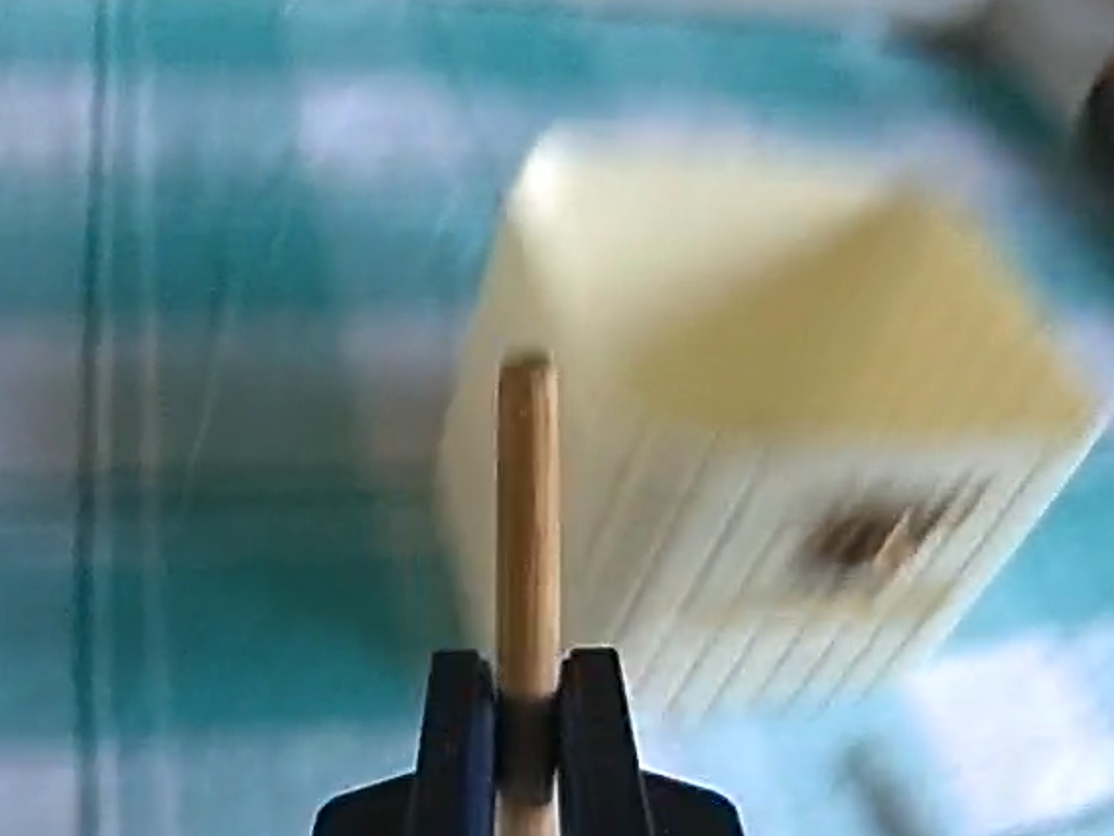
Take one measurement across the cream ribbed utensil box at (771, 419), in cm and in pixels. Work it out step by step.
Actual size ≈ 18.6 cm
Endpoints: (686, 709), (847, 162)
Apparent size = √((847 − 686)² + (709 − 162)²) = 570 px
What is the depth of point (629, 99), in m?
0.651
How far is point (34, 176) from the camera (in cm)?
49.7
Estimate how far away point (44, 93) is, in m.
0.540
